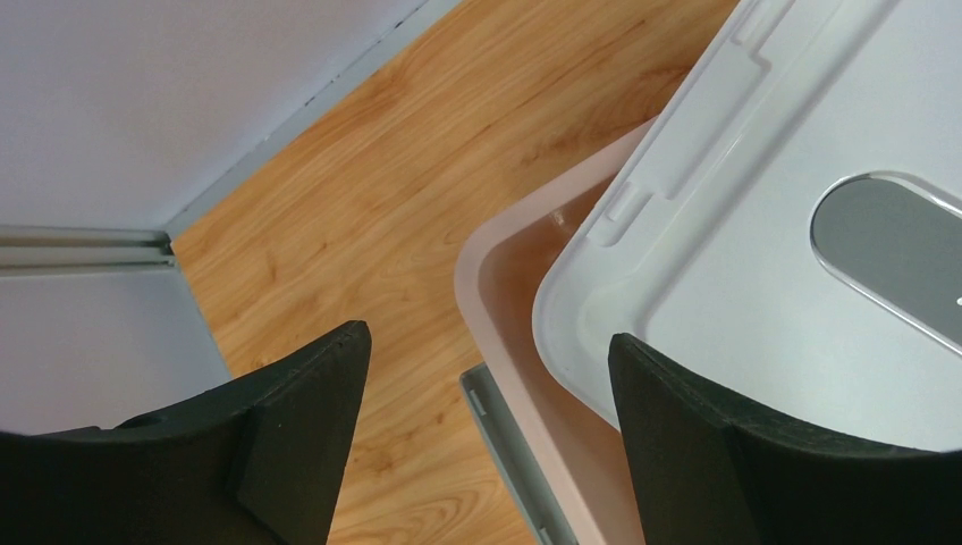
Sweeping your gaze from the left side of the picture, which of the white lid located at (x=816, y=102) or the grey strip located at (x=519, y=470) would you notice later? The white lid.
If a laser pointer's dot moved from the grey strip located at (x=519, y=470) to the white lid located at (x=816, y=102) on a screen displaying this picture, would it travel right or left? Right.
